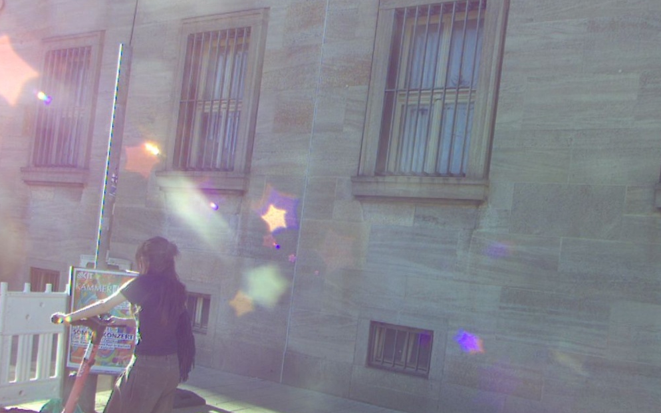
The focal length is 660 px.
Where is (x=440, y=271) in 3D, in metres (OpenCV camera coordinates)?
(1.23, 0.71, 7.28)

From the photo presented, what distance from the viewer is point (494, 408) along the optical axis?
21.9ft

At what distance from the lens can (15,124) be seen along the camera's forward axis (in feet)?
39.6

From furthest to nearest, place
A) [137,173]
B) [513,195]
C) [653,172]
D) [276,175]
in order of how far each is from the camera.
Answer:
[137,173]
[276,175]
[513,195]
[653,172]

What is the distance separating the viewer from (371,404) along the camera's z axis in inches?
293

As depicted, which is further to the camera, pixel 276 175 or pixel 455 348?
pixel 276 175

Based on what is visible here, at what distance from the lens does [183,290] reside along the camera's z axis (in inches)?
161

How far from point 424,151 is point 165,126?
4.13m

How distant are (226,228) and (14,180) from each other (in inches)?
200

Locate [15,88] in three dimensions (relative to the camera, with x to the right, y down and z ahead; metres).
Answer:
(-5.64, -1.99, 12.21)

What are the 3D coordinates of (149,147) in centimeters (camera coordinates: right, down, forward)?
(-273, -84, 1014)

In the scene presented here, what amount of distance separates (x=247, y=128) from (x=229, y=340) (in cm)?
278

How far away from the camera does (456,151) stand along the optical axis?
25.5 feet

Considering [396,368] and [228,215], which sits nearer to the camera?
[396,368]

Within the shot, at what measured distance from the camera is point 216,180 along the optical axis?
913 cm

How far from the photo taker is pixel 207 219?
928cm

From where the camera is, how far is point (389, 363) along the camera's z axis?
7653 mm

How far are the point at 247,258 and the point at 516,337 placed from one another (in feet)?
12.2

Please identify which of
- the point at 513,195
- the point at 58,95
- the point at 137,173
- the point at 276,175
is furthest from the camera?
the point at 58,95

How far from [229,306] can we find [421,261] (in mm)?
2871

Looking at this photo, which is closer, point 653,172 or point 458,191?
point 653,172

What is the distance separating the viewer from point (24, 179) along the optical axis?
11563 millimetres

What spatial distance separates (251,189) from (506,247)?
3.59 metres
